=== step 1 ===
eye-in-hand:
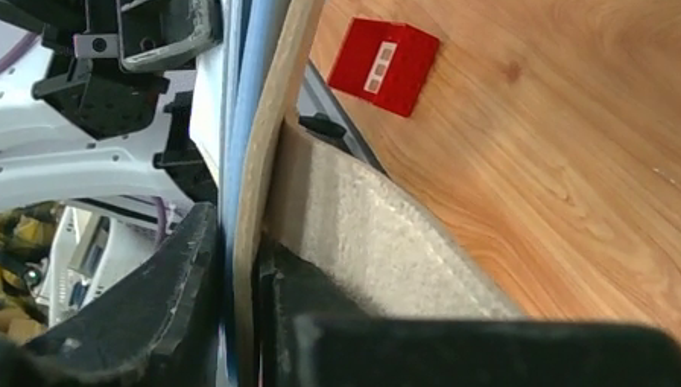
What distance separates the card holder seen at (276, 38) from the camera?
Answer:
112 mm
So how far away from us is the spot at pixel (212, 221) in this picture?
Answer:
128 mm
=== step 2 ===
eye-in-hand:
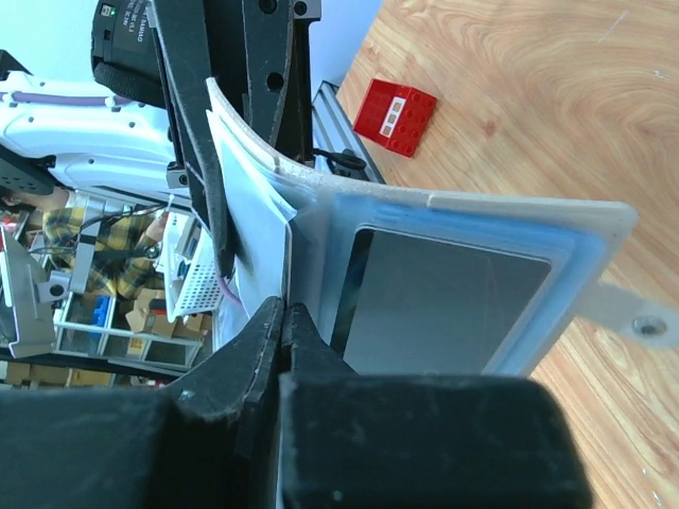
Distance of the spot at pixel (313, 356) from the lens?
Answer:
92 mm
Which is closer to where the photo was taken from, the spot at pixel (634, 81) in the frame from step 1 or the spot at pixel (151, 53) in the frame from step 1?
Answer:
The spot at pixel (151, 53) in the frame from step 1
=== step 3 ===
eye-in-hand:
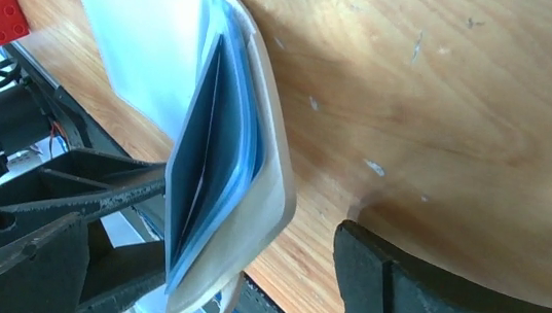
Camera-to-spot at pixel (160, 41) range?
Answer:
181 mm
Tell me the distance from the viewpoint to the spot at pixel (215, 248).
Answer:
147 mm
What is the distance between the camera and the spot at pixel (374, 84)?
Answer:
116 mm
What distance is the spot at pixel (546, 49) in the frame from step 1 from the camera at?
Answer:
395 mm
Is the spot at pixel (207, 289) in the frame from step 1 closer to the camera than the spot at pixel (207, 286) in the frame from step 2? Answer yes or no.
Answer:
Yes
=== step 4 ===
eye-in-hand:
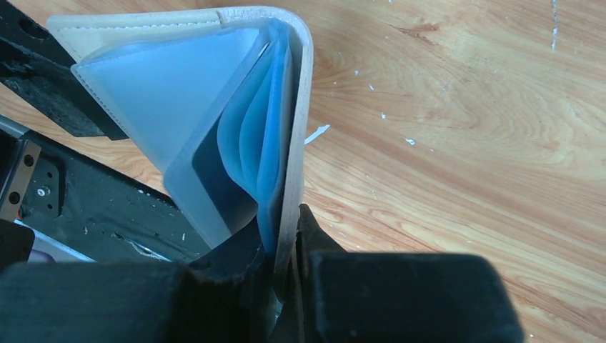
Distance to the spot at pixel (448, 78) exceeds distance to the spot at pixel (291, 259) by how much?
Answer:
105 mm
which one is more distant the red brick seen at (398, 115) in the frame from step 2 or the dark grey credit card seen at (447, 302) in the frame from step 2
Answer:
The red brick
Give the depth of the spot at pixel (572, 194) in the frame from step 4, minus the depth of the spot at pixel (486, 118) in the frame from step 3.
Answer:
103 mm
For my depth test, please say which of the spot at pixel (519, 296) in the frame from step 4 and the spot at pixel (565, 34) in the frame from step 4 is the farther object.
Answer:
The spot at pixel (519, 296) in the frame from step 4
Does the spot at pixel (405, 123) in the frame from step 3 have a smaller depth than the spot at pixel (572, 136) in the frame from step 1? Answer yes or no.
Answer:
Yes
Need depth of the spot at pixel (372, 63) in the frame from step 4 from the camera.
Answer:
202 mm
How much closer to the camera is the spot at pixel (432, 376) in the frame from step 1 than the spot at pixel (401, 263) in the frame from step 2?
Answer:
104 mm
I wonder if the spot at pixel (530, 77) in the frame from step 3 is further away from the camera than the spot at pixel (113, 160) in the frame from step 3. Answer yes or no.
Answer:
No
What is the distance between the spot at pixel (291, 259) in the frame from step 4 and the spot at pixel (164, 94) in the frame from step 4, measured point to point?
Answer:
76 mm
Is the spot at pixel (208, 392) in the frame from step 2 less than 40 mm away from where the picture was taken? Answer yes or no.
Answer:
No
